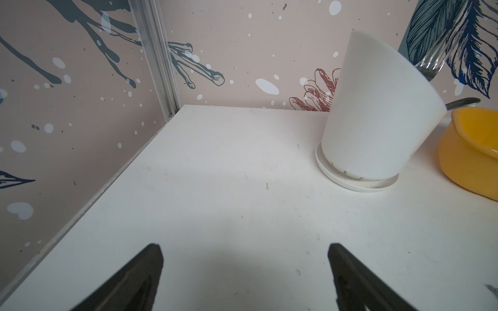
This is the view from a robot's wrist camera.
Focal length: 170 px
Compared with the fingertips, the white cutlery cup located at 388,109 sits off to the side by 15 cm right.
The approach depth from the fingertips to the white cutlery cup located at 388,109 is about 12 cm.
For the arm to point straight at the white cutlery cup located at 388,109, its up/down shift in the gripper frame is 4 cm up.
